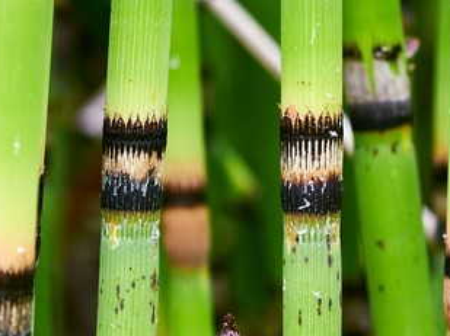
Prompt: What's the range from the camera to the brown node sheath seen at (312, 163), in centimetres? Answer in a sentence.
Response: The camera is separated from the brown node sheath seen at (312, 163) by 29.6 cm.

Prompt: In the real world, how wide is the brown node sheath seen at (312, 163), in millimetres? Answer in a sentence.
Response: The brown node sheath seen at (312, 163) is approximately 9 mm in width.

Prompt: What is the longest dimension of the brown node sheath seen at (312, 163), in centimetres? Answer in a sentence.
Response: The estimated length of the brown node sheath seen at (312, 163) is 1.5 cm.

